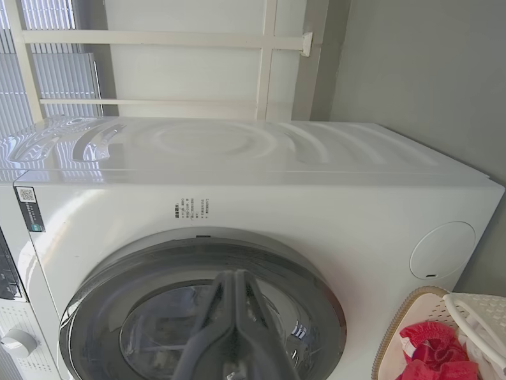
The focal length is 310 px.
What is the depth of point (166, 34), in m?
0.935
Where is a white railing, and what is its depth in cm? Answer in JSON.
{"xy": [266, 42], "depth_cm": 93.2}
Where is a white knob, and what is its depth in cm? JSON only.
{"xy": [19, 343], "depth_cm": 49.2}
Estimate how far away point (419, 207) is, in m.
0.413
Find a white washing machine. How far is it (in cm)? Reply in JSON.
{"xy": [101, 212], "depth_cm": 39.0}
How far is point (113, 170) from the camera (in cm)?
39.7
